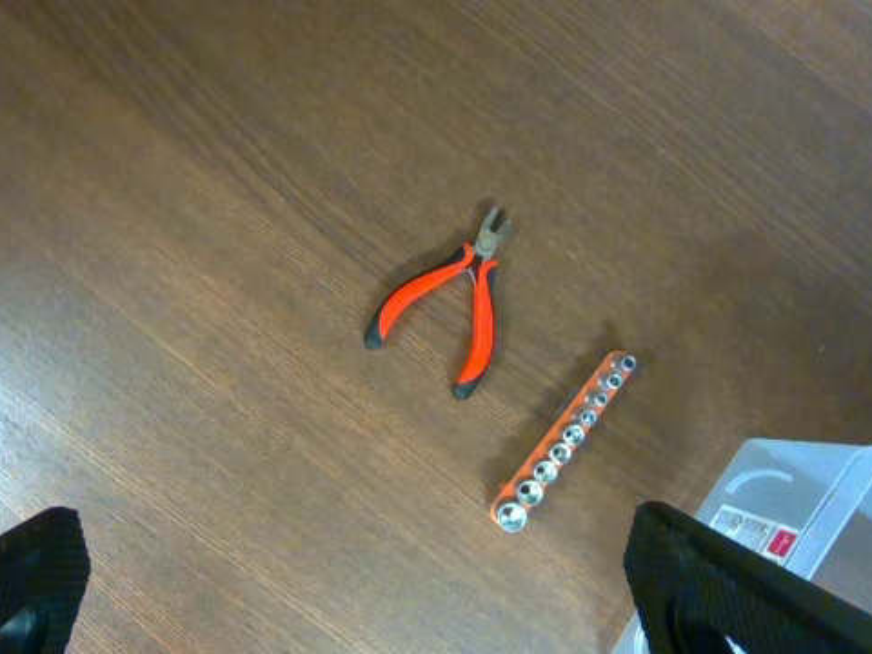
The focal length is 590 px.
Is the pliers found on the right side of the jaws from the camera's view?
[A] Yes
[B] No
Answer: A
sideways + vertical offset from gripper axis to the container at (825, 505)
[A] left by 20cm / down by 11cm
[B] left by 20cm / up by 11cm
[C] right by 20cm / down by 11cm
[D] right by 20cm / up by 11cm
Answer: C
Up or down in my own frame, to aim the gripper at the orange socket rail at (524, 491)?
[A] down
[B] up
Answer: A
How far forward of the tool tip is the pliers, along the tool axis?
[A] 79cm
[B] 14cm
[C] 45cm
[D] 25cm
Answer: D
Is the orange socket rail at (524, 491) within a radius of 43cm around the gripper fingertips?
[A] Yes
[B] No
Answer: A
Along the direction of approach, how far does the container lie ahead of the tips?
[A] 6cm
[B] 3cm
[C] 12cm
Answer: C
